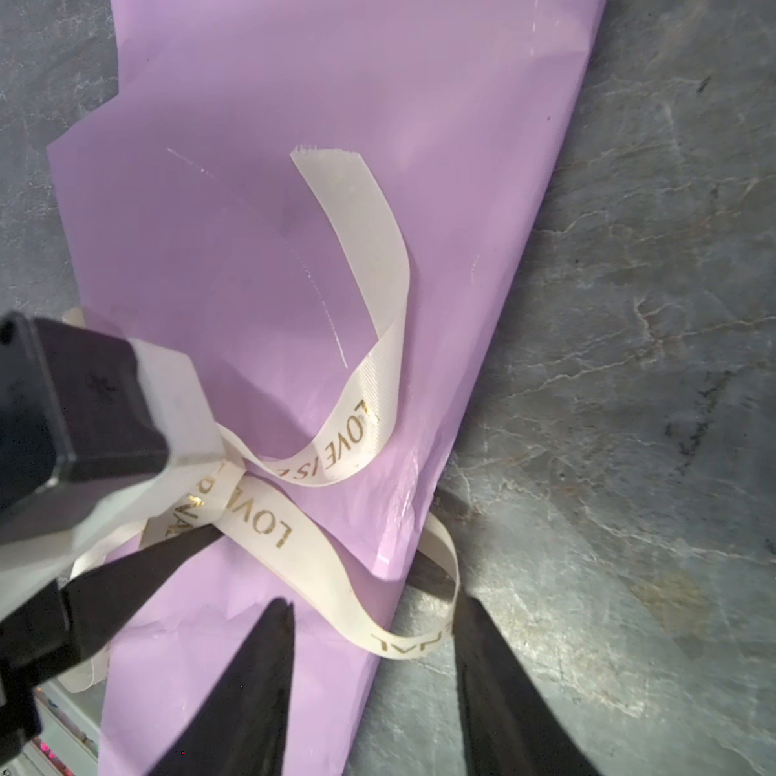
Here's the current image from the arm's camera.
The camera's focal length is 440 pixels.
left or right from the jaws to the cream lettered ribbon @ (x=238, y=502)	left
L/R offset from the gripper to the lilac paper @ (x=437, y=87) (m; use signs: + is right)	+0.026
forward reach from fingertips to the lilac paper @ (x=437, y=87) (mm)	122
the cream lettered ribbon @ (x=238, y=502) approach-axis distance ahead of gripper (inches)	3.0
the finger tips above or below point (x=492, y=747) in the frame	above
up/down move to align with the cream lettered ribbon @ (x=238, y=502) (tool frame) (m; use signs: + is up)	-0.037
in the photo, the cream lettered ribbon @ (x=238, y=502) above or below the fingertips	above
